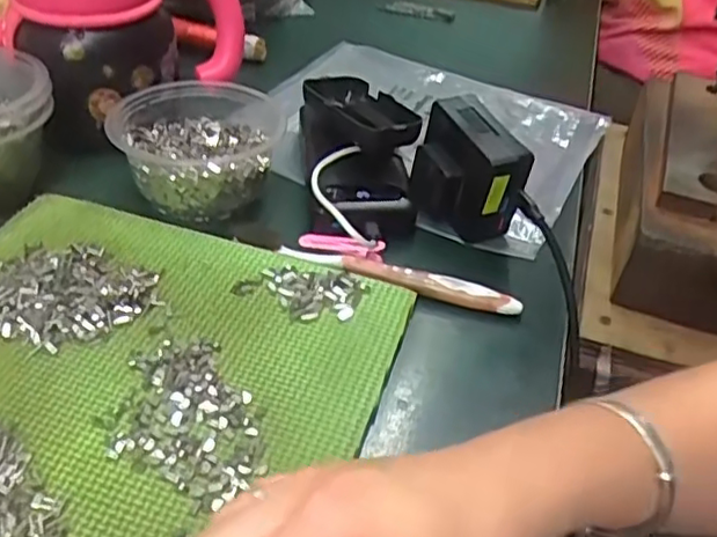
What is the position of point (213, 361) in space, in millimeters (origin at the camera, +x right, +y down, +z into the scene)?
(-76, 49, 371)

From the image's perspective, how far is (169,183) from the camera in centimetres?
45.4

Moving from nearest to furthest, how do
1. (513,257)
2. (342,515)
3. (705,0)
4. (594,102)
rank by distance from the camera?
(342,515)
(513,257)
(705,0)
(594,102)

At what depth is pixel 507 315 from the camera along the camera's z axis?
432mm

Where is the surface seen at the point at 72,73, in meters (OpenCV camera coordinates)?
(-0.210, -0.144, 0.521)

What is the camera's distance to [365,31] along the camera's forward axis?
94.2 centimetres

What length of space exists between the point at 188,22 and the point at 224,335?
1.438 feet

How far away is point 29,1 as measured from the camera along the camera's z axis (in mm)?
494

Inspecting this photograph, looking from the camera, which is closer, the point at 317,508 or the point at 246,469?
the point at 317,508

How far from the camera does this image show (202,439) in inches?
13.11

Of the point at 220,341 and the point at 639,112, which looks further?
the point at 639,112

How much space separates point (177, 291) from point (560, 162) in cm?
34.4

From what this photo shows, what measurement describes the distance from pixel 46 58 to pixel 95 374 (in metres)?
0.276

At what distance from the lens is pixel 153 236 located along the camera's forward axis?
1.499 ft

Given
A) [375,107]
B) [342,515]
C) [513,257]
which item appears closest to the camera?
[342,515]

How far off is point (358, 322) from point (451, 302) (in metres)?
0.066

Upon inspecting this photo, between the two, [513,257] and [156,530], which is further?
[513,257]

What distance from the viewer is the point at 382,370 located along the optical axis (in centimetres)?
38.2

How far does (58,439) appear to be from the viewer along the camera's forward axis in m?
0.331

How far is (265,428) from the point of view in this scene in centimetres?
34.4

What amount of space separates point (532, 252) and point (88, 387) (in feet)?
0.948

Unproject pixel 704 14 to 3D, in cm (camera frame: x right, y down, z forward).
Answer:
(46.2, -33.9, 94.6)

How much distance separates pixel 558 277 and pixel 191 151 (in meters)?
0.266
